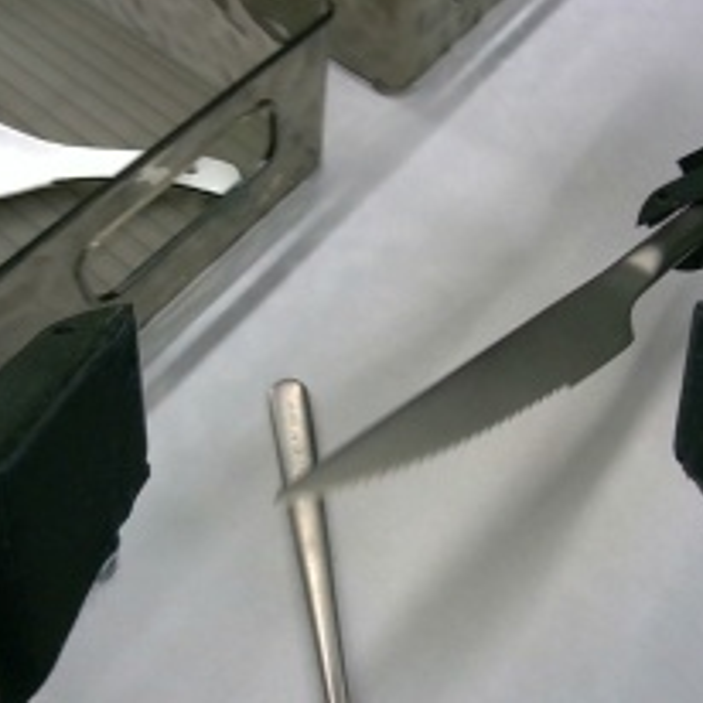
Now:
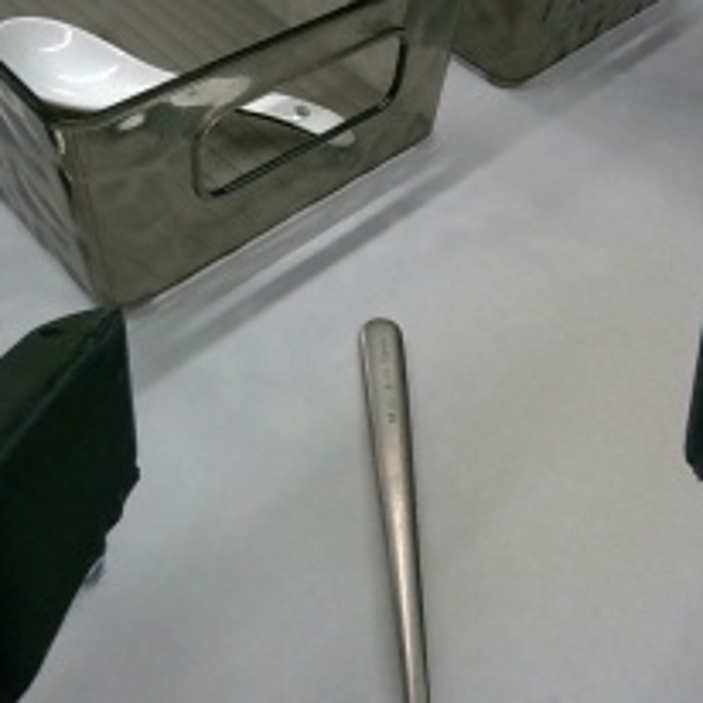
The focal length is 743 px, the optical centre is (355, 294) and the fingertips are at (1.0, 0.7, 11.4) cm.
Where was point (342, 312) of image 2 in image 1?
[251, 375]
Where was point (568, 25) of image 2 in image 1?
[445, 23]
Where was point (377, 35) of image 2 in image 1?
[243, 115]
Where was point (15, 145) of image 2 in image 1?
out of view
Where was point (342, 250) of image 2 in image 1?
[246, 308]
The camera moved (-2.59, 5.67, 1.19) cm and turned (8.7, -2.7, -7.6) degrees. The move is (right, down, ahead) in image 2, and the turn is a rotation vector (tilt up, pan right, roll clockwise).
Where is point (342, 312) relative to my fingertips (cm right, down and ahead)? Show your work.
In image 1: (251, 375)
Lens distortion: small
Corrected for the turn = (251, 375) rotated by (-8.7, 2.7, 7.6) degrees = (267, 478)
Disparity in y = 478 − 312 = 166 px
Pixels from centre = 478 − 294 = 184 px
Depth = (focal length × move down − pixels from centre × move ahead) ÷ disparity = (743 × 5.67 − 184 × 1.19) ÷ 166 = (4212.81 − 218.96) ÷ 166 = 3993.85 ÷ 166 = 24.1 cm
Right of the camera = (x − centre x) × depth ÷ focal length = (342 − 355) × 24.1 ÷ 743 = -0.4 cm
Down from the camera = (y − centre y) × depth ÷ focal length = (312 − 294) × 24.1 ÷ 743 = 0.6 cm
From the fingertips = (right, down, depth) − fingertips = (-0.4, 0.6, 24.1) − (1.0, 0.7, 11.4) = (-1.4, -0.1, 12.7) cm
Is that point where the fingertips would close? no
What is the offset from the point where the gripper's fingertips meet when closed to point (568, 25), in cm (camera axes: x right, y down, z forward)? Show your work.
In image 1: (445, 23)
Lens distortion: small
Corrected for the turn = (445, 23) rotated by (-8.7, 2.7, 7.6) degrees = (503, 159)
Disparity in y = 159 − 25 = 134 px
Pixels from centre = 159 − 294 = -135 px
Depth = (focal length × move down − pixels from centre × move ahead) ÷ disparity = (743 × 5.67 − (-135) × 1.19) ÷ 134 = (4212.81 − (-160.65)) ÷ 134 = 4373.46 ÷ 134 = 32.6 cm
Right of the camera = (x − centre x) × depth ÷ focal length = (568 − 355) × 32.6 ÷ 743 = 9.3 cm
Down from the camera = (y − centre y) × depth ÷ focal length = (25 − 294) × 32.6 ÷ 743 = -11.8 cm
From the fingertips = (right, down, depth) − fingertips = (9.3, -11.8, 32.6) − (1.0, 0.7, 11.4) = (8.3, -12.5, 21.2) cm
Is that point where the fingertips would close? no
